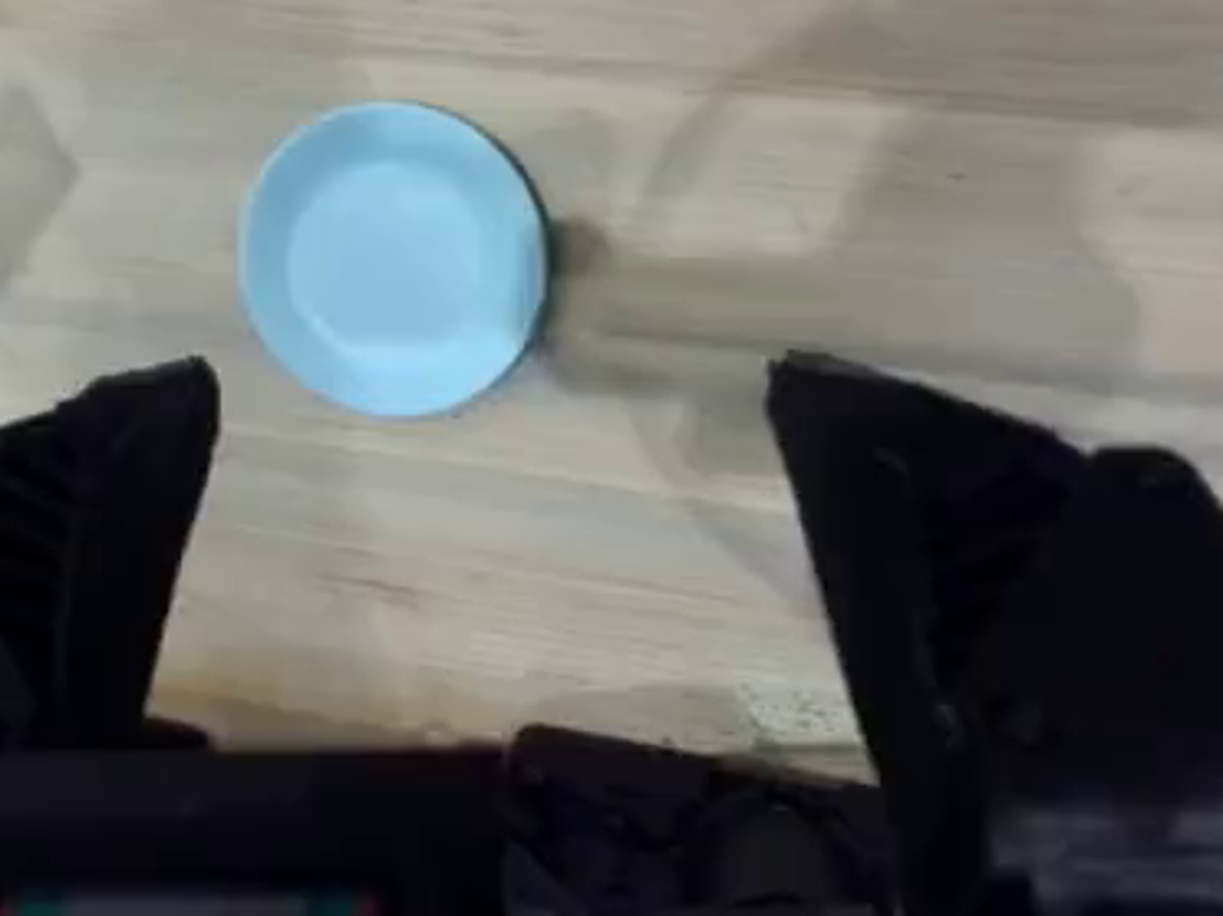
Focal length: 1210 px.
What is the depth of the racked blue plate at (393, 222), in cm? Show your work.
Physical size ≈ 11.3 cm
Edge pixels: (392, 103), (392, 413)
Size in the image = 413 - 103 = 310 px
Distance from the camera = focal length * physical size / size in the image = 1210 * 11.3 / 310 = 44.1 cm
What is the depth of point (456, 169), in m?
0.427
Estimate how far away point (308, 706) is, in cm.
47.8
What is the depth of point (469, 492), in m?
0.450
